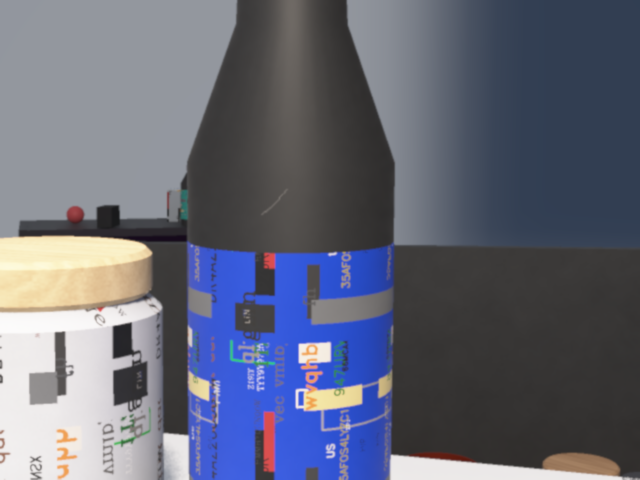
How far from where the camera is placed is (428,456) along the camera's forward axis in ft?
3.96

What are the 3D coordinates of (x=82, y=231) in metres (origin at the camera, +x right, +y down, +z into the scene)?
(-0.512, -0.018, 2.315)

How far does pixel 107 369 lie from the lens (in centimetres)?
32.5

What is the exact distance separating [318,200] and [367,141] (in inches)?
0.91

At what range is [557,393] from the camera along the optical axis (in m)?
1.43

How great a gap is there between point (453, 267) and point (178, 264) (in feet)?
1.20

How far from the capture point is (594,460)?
3.409 feet

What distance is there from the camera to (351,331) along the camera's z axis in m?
0.29

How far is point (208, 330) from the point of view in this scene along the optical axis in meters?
0.30

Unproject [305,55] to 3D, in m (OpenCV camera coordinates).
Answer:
(-0.004, -0.050, 0.289)

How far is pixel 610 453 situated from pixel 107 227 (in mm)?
1286

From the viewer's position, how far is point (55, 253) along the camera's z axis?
336mm

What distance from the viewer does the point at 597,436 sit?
1.44 m

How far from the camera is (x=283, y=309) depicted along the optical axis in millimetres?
286

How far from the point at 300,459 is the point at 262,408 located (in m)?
0.02

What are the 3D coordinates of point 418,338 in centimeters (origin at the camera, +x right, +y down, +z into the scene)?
(13.1, 13.1, 142.9)

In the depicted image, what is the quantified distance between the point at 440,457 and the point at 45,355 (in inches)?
37.12

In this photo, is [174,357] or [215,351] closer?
[215,351]

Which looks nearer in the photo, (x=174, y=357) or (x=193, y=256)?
(x=193, y=256)
